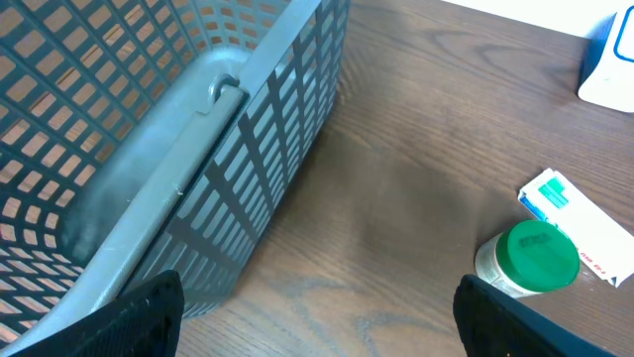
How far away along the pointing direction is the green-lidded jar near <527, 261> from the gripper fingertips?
6.4 inches

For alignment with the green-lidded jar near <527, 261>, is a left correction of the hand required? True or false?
False

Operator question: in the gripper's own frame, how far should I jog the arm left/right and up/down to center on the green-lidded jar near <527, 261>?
7.7 inches to the right, then 5.0 inches down

